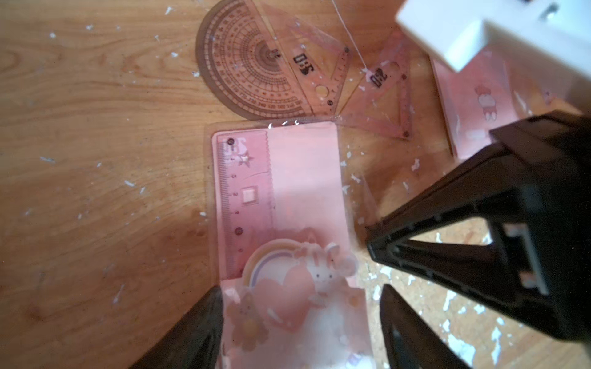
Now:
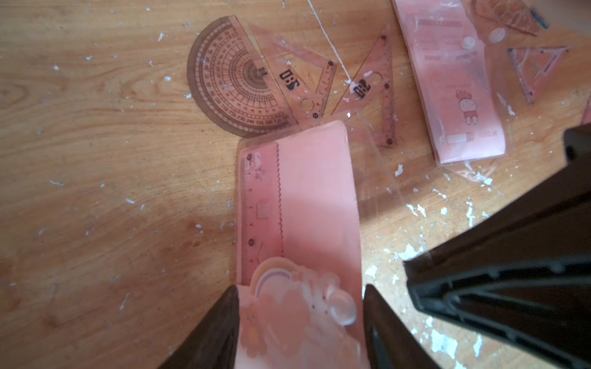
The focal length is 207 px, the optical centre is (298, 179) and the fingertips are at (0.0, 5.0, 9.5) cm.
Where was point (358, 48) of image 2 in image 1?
[375, 36]
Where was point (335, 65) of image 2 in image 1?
[351, 52]
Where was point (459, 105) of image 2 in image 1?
[478, 100]
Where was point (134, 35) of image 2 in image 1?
[139, 7]
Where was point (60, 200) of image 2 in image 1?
[51, 178]
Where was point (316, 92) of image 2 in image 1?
[331, 78]
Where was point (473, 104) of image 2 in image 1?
[492, 100]
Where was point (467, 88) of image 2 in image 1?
[486, 83]
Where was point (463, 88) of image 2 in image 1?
[481, 83]
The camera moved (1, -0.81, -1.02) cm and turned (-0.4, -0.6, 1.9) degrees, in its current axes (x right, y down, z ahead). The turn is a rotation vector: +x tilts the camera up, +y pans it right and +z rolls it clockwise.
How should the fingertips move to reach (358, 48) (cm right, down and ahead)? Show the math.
Same point in image 1: (375, 36)
Lens distortion: small
Without the rotation = (375, 36) rotated by (0.4, 0.6, -1.9) degrees = (373, 31)
Disparity in y = 31 - 48 = -17 px
Pixels from centre = 31 - 179 = -148 px
Depth = (focal length × move down - pixels from centre × move ahead) / disparity = (207 × (-0.81) - (-148) × (-1.02)) / (-17) = (-167.67 - 150.96) / (-17) = -318.63 / (-17) = 18.7 cm
Right of the camera ≈ 5.5 cm
Down from the camera ≈ -11.0 cm
From the fingertips = (right, down, depth) - fingertips = (5.5, -11.0, 18.7) - (0.0, 5.0, 9.5) = (5.5, -16.0, 9.2) cm
Between the fingers? no
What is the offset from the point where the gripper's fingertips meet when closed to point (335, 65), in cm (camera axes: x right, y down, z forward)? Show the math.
Same point in image 1: (351, 52)
Lens distortion: small
Without the rotation = (351, 52) rotated by (0.4, 0.6, -1.9) degrees = (349, 48)
Disparity in y = 48 - 65 = -17 px
Pixels from centre = 48 - 179 = -131 px
Depth = (focal length × move down - pixels from centre × move ahead) / disparity = (207 × (-0.81) - (-131) × (-1.02)) / (-17) = (-167.67 - 133.62) / (-17) = -301.29 / (-17) = 17.7 cm
Right of the camera ≈ 3.2 cm
Down from the camera ≈ -9.0 cm
From the fingertips = (right, down, depth) - fingertips = (3.2, -9.0, 17.7) - (0.0, 5.0, 9.5) = (3.2, -14.0, 8.2) cm
Between the fingers? no
